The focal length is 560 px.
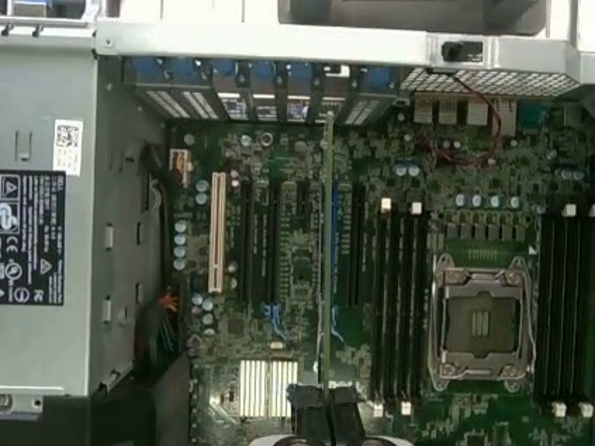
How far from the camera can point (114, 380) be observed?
0.295 m

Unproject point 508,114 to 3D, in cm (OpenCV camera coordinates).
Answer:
(14.6, -7.5, 38.4)

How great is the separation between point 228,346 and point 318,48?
0.775 ft

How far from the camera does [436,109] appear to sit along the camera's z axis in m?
0.401

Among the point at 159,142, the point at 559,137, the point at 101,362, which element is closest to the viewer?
the point at 101,362

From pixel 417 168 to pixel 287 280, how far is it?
125 mm

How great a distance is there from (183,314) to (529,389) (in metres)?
0.264

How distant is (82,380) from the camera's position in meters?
0.264

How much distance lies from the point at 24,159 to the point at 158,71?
0.271ft

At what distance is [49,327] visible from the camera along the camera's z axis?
262mm

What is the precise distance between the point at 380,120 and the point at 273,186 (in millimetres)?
93

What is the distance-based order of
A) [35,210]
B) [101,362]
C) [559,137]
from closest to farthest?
[35,210] → [101,362] → [559,137]

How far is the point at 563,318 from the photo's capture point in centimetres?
41.2

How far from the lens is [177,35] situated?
0.847ft

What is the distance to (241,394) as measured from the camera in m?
0.403

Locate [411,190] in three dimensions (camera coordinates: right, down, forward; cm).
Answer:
(8.4, -2.4, 41.0)

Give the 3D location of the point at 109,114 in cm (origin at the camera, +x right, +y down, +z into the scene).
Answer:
(-9.5, -5.5, 28.1)

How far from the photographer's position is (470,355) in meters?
0.408

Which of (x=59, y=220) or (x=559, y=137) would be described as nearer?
(x=59, y=220)

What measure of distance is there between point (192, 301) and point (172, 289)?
0.024 meters

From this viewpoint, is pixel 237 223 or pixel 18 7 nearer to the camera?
pixel 18 7

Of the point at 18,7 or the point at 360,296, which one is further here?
the point at 360,296

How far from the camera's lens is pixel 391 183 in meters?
0.411
